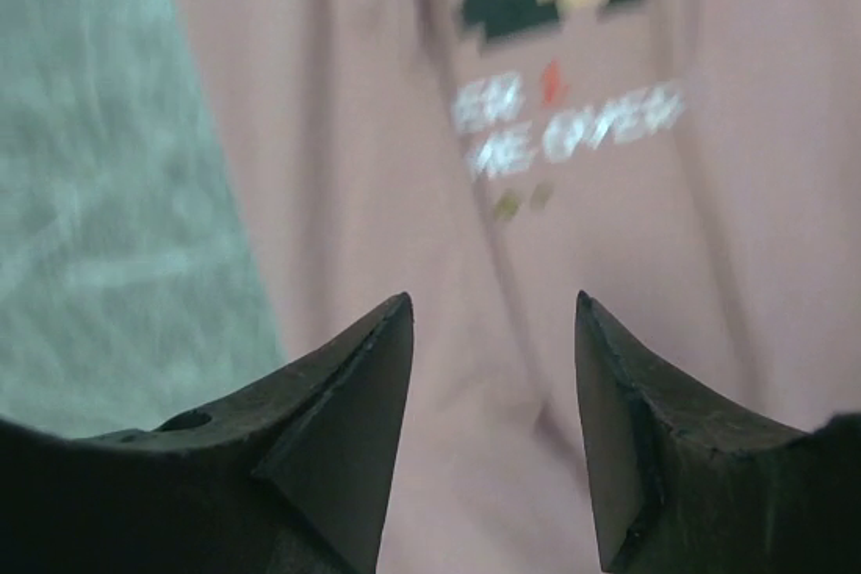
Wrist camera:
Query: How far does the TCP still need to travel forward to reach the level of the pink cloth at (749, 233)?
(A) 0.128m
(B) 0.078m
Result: (B)
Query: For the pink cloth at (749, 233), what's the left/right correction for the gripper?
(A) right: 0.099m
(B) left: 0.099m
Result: (A)
